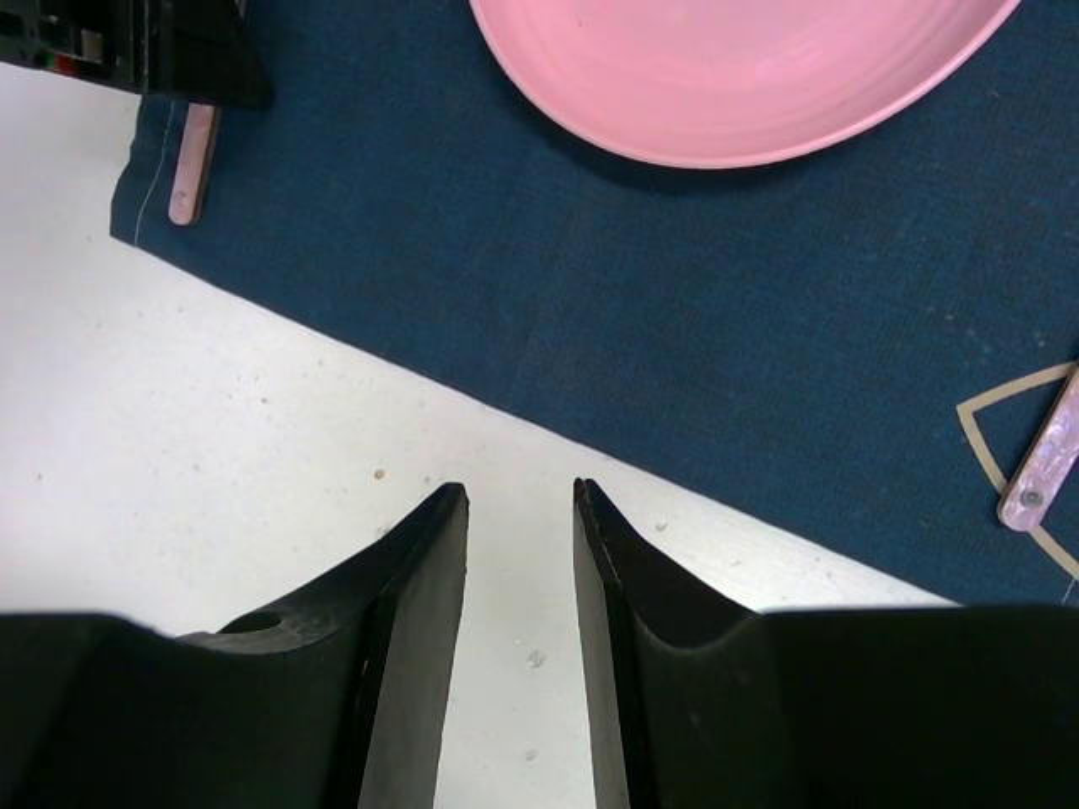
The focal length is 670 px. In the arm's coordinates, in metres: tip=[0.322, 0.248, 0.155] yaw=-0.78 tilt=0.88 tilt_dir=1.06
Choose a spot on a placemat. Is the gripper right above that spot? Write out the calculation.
Placemat: at (778, 337)
Going straight down, the gripper lands at: (624, 446)
Gap right in the picture: about 0.058 m
Gap up in the picture: about 0.041 m
Picture right, in the arm's axes = (cos(yaw), sin(yaw)) = (cos(-0.78), sin(-0.78)) = (0.711, -0.703)
Picture up, in the arm's axes = (-sin(yaw), cos(yaw)) = (0.703, 0.711)
Move = gap right * picture right + gap up * picture up = 0.058 * (0.711, -0.703) + 0.041 * (0.703, 0.711) = (0.070, -0.012) m
Goal = tip + move = (0.322, 0.248) + (0.070, -0.012) = (0.392, 0.236) m
Length of the move = sqrt(0.070^2 + (-0.012)^2) = 0.071 m
Lined up (within 0.02 m)? 0.071 >= 0.02, so no
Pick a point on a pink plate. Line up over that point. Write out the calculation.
Pink plate: at (671, 83)
Going straight down, the gripper lands at: (624, 446)
Gap right in the picture: about 0.021 m
Gap up in the picture: about 0.134 m
Picture right, in the arm's axes = (cos(yaw), sin(yaw)) = (cos(-0.78), sin(-0.78)) = (0.711, -0.703)
Picture up, in the arm's axes = (-sin(yaw), cos(yaw)) = (0.703, 0.711)
Move = gap right * picture right + gap up * picture up = 0.021 * (0.711, -0.703) + 0.134 * (0.703, 0.711) = (0.109, 0.081) m
Goal = tip + move = (0.322, 0.248) + (0.109, 0.081) = (0.431, 0.329) m
Length of the move = sqrt(0.109^2 + 0.081^2) = 0.136 m
Lined up before moving (within 0.02 m)? 0.136 >= 0.02, so no
